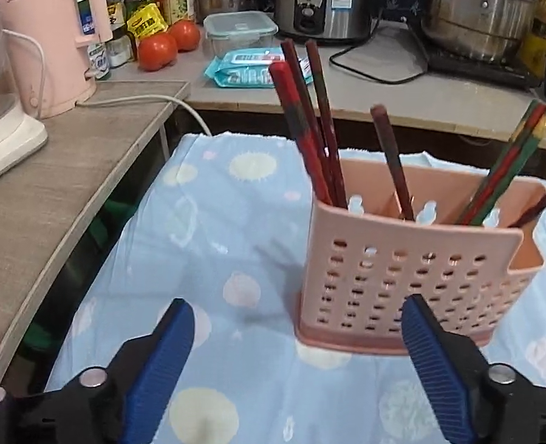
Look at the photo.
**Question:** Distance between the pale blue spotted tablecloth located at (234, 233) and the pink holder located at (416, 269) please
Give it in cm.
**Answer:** About 20.9cm apart.

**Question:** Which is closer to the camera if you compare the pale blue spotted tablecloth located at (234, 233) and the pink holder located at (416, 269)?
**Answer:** Should be the pink holder.

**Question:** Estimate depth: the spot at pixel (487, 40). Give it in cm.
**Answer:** The depth is 61.2cm.

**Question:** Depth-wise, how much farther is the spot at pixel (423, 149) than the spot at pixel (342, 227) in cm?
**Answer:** 38.2cm farther.

